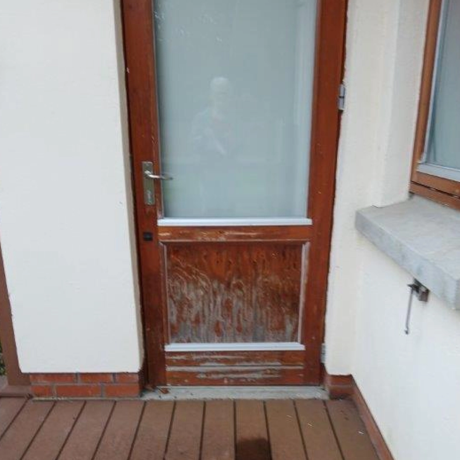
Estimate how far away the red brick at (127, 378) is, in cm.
209.4
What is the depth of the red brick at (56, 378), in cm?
209.6
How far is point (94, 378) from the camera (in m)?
2.10
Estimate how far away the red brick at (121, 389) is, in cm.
210.7
